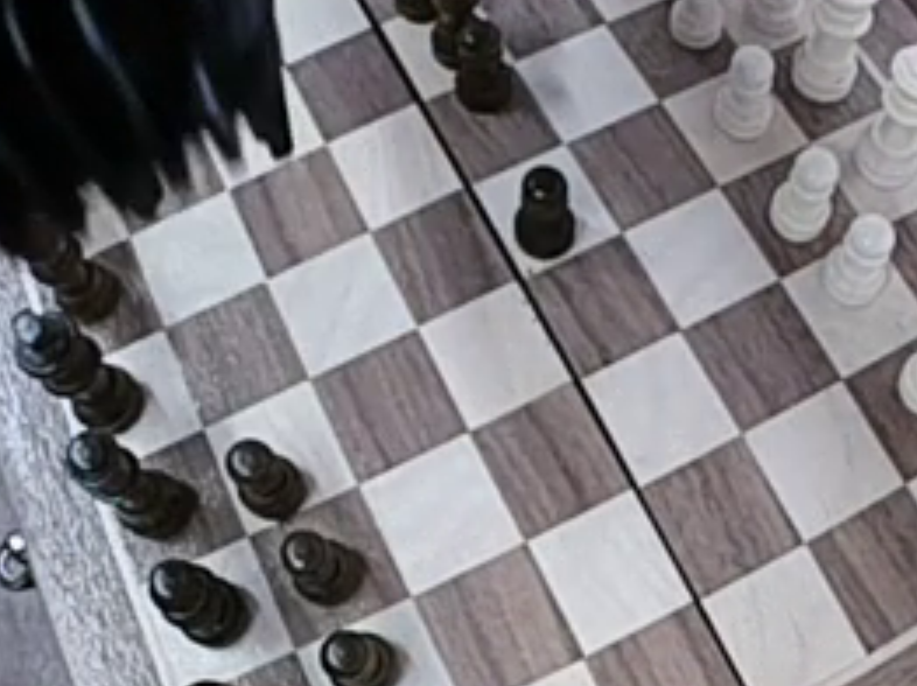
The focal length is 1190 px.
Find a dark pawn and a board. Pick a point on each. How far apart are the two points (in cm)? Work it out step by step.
Dark pawn: at (271, 484), depth ≈ 27.8 cm
Board: at (628, 474), depth ≈ 27.7 cm
Offset across the image ≈ 8.5 cm
Depth offset = 27.8 - 27.7 = 0.1 cm
Straight-line distance = sqrt(offset across the image^2 + depth offset^2) = sqrt(8.5^2 + 0.1^2) = 8.5 cm
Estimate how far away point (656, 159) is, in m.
0.31
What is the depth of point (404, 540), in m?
0.28
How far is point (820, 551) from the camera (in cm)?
26.2
